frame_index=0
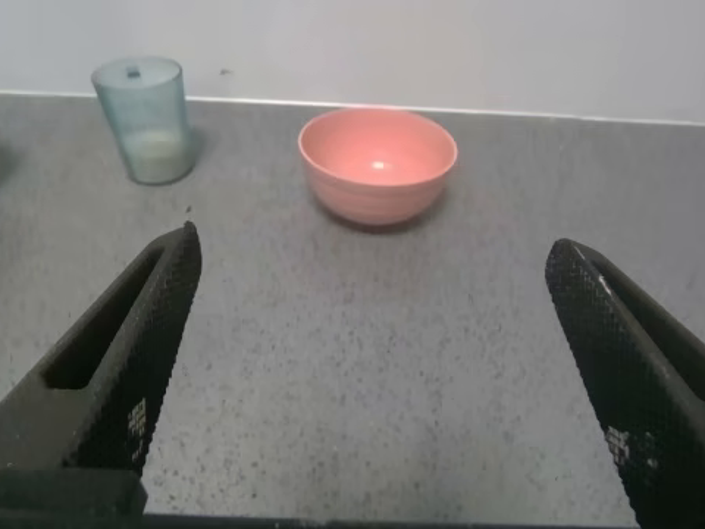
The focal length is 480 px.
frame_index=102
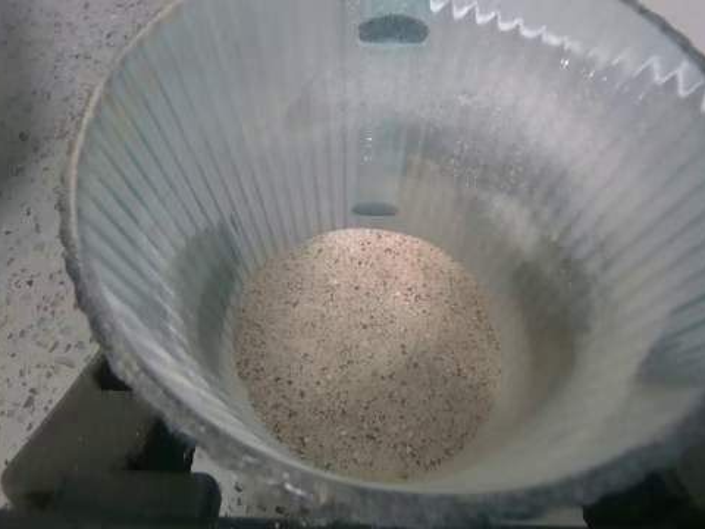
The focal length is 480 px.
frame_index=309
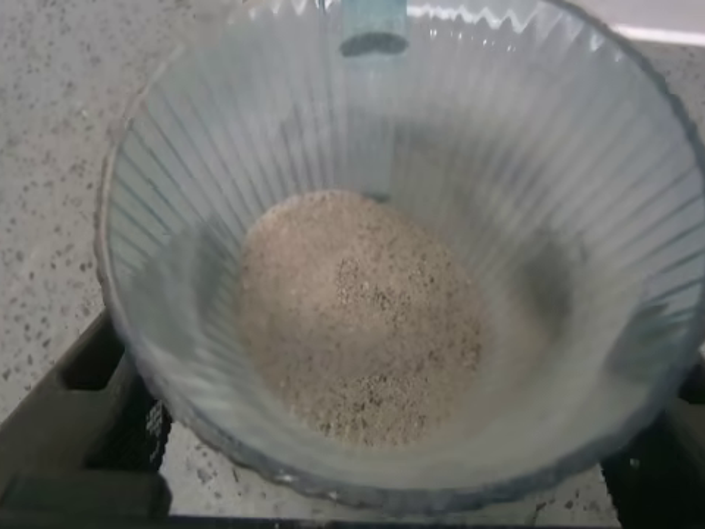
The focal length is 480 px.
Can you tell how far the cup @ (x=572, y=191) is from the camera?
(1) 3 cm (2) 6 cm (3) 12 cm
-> 3
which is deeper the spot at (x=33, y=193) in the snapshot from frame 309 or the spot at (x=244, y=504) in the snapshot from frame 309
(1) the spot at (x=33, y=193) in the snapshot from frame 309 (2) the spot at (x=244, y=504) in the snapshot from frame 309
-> 1
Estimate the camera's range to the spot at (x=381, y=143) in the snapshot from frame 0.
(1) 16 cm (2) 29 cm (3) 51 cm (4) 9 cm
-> 3
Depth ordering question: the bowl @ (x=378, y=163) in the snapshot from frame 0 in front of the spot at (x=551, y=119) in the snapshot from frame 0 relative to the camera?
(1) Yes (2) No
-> 1
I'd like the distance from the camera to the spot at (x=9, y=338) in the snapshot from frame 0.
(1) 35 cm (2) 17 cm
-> 1
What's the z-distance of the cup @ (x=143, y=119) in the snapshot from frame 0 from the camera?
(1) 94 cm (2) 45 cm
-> 2
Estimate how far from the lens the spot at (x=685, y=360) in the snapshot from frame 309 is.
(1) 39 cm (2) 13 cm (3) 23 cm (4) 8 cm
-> 4
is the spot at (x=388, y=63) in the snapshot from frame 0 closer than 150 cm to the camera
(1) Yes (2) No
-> 1
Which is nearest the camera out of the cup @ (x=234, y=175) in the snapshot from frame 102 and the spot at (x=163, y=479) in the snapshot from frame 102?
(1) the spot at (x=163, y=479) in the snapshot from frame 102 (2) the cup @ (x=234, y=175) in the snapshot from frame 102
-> 1
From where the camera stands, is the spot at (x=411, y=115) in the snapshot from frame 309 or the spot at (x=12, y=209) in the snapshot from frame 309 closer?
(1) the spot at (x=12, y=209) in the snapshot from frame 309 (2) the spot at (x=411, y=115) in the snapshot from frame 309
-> 2
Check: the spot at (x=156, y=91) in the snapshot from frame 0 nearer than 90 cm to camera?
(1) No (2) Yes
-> 2
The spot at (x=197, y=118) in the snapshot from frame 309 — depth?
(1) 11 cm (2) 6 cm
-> 1
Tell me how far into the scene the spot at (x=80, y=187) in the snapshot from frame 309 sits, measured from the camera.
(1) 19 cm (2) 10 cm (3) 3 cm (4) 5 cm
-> 1
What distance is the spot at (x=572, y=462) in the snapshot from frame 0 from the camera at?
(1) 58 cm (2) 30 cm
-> 2
